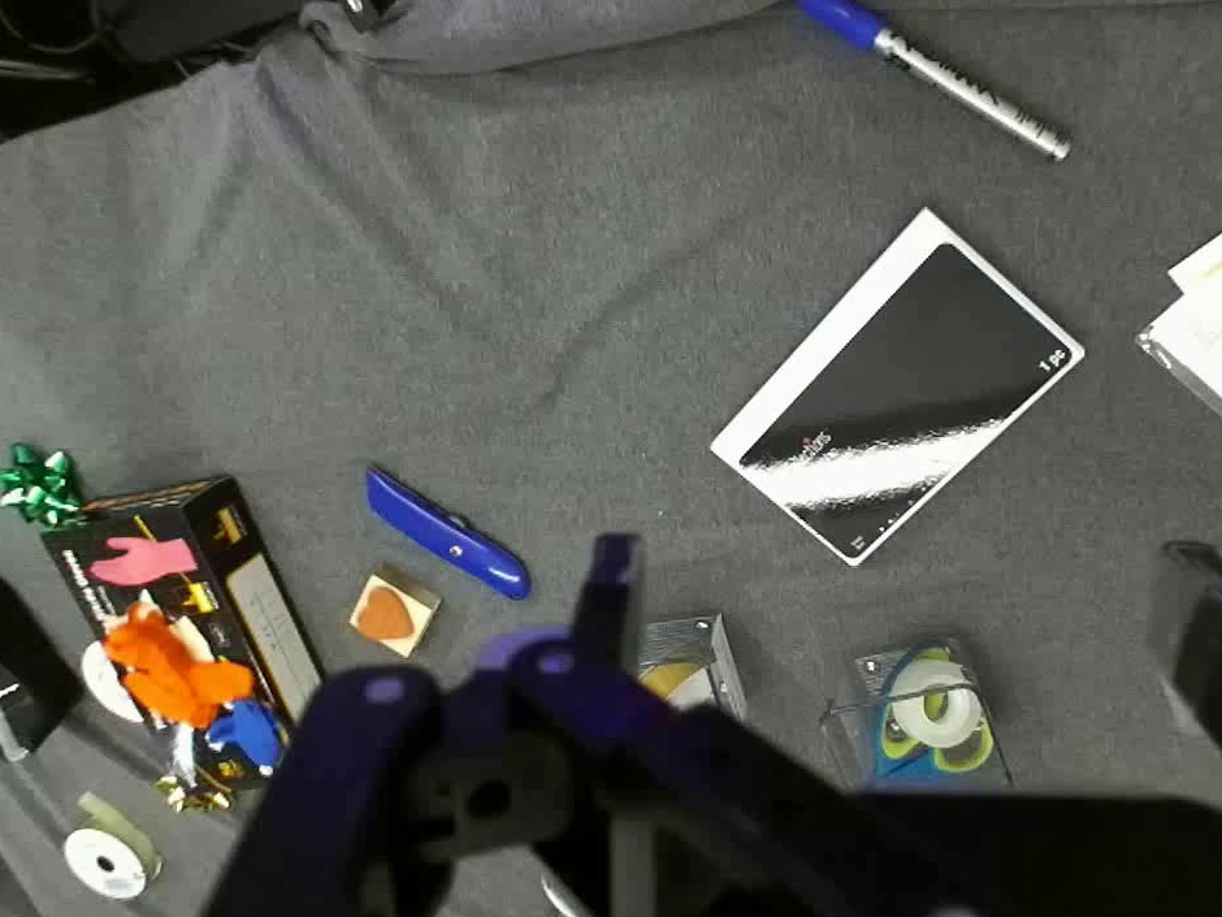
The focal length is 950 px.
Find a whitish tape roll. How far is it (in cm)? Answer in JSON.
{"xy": [115, 861], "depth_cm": 90.2}
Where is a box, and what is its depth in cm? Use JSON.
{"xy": [202, 566], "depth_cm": 69.1}
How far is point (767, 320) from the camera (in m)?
0.579
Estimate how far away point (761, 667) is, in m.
0.682
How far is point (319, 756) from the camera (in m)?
0.096
